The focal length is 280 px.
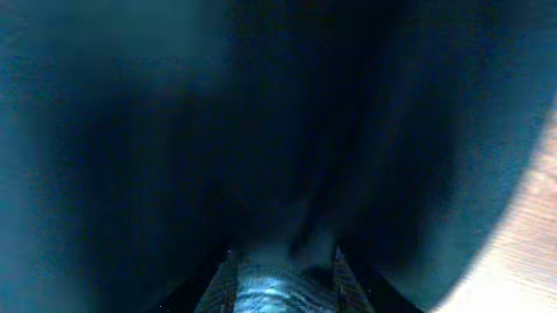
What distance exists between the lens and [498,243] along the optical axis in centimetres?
23.9

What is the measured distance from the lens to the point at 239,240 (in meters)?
0.16

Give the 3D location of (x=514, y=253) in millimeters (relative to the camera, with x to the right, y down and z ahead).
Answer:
(203, 84, 243)

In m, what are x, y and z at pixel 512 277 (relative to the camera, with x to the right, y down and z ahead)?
(0.208, 0.109, 0.251)

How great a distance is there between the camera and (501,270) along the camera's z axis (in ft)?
0.81

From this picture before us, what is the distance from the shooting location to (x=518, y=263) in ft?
0.81

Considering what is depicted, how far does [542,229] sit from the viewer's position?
23.8cm

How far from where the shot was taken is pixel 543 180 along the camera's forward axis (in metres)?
0.22

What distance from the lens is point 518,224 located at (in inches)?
9.25

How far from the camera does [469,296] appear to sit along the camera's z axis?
254 millimetres

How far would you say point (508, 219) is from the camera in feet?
0.76
